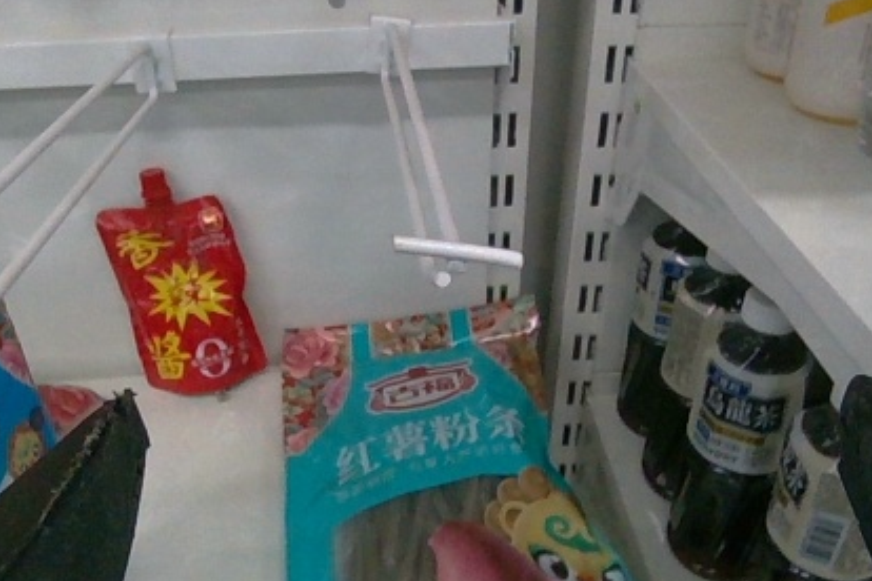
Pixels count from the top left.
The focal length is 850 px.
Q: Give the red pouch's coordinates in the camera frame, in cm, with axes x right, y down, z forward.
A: (-16.8, 1.1, 61.2)
